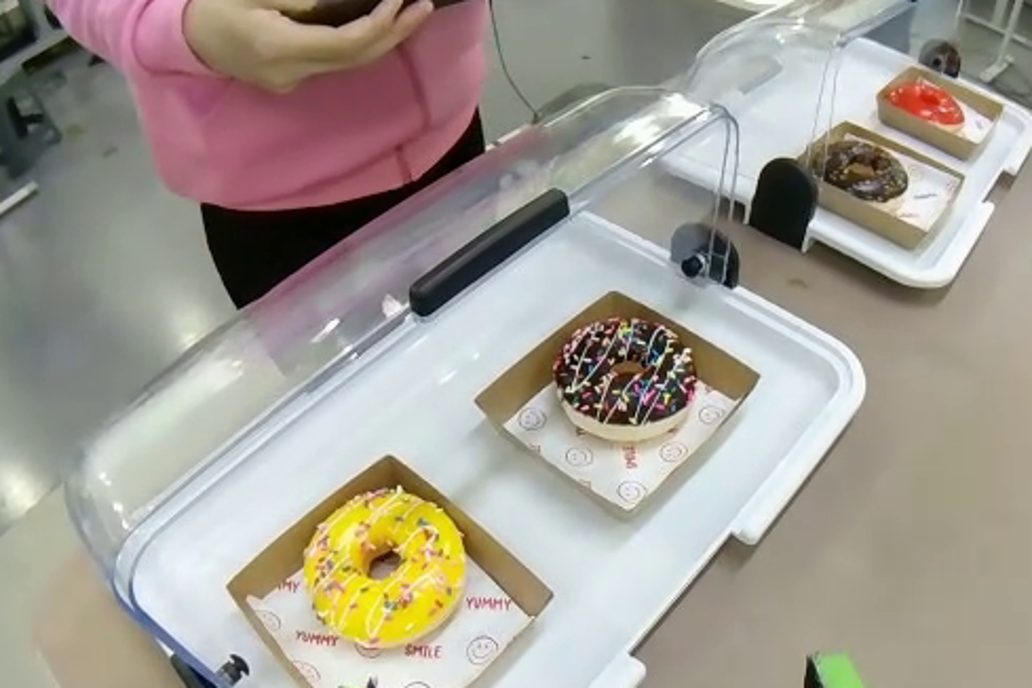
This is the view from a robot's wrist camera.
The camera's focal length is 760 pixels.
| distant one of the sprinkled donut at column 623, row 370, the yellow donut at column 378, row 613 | the sprinkled donut |
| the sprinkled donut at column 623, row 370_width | 0.090 m |
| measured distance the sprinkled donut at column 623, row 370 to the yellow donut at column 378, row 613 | 0.215 m |
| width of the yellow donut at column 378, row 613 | 0.091 m |
